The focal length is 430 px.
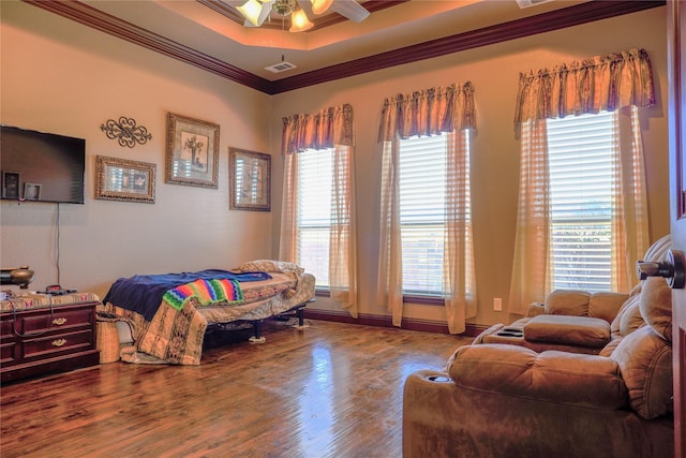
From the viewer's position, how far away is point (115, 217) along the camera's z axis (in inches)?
164

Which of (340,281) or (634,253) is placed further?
(340,281)

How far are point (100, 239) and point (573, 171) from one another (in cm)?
445

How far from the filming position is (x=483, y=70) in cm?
438

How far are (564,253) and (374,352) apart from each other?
6.40 feet

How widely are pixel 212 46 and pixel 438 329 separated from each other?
3968 millimetres

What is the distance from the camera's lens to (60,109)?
3.78 meters

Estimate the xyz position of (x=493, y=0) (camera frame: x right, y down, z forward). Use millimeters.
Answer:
(1342, -2035, 3807)

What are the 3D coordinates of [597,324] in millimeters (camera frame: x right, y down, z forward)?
(1350, 506, 2266)

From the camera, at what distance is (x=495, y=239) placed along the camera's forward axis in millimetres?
4262

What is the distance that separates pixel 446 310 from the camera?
4449mm

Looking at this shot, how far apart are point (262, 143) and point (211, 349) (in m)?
2.95

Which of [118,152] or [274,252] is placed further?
[274,252]

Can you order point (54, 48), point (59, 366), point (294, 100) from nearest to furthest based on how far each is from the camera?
point (59, 366)
point (54, 48)
point (294, 100)

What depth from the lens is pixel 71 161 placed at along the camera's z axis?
3.76m

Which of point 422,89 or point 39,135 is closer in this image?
point 39,135

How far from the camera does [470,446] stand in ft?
4.72

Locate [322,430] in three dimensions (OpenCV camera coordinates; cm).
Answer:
(-11, 106, 225)

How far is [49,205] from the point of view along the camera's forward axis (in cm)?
368

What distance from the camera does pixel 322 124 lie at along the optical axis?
5.36 meters

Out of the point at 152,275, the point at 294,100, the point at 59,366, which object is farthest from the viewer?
the point at 294,100

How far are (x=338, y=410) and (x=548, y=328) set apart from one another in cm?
127

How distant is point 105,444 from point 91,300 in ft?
5.34
